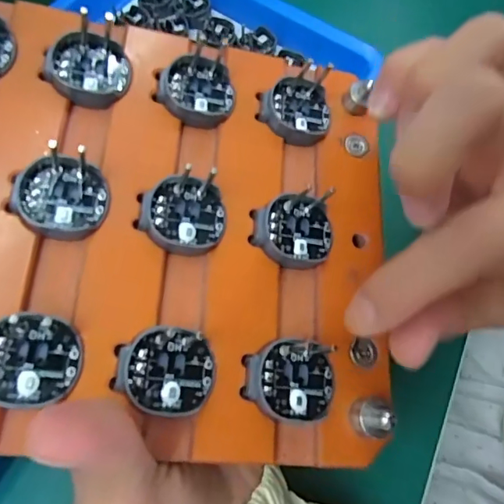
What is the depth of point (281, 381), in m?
0.160
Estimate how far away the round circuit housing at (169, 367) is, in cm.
15.5
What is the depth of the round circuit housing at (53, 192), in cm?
16.5
